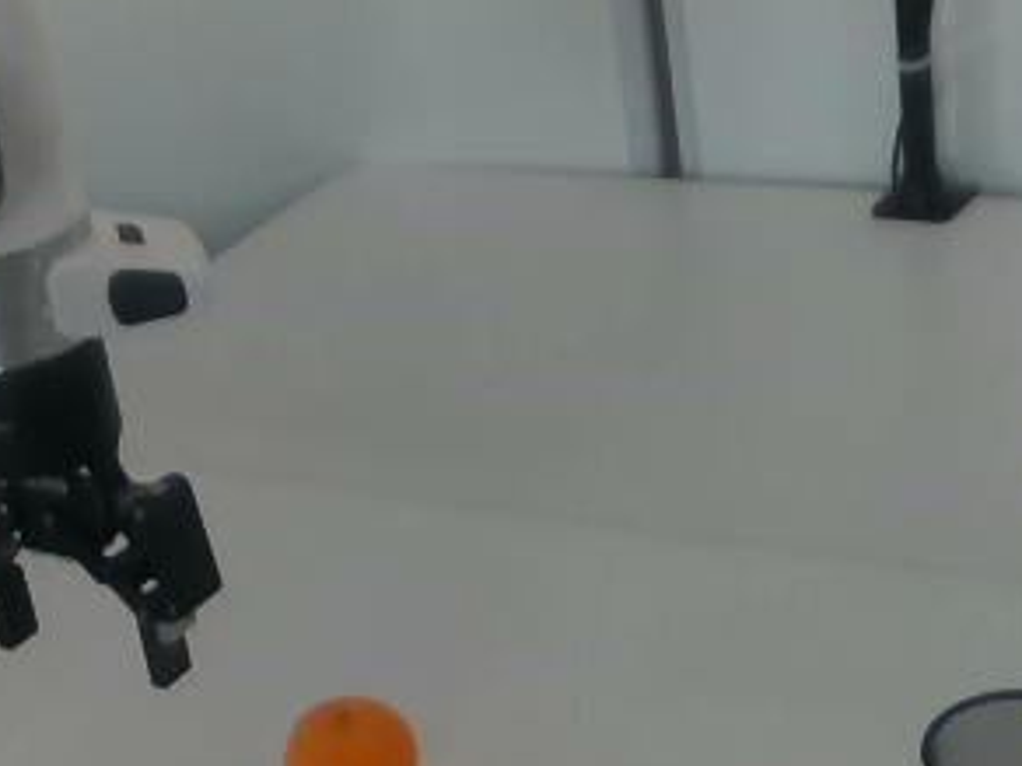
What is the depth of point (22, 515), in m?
0.954
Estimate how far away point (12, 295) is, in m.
0.861
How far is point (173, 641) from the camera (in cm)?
96.3
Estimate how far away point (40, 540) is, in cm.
95.8
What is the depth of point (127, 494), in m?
0.924
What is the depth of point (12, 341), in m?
0.870
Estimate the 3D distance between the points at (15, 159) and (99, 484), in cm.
15.0
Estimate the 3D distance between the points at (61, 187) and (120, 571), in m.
0.172
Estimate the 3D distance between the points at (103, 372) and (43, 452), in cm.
4.5
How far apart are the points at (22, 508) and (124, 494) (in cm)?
5.8
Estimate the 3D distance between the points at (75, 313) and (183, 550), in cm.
11.6
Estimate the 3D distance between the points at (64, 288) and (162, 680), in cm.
19.3
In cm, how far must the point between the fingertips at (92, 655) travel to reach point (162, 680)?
5.1
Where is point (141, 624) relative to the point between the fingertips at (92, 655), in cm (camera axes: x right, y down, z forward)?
3.4, -1.5, -4.7
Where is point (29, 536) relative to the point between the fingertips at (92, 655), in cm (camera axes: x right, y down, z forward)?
-1.8, -5.4, -4.2
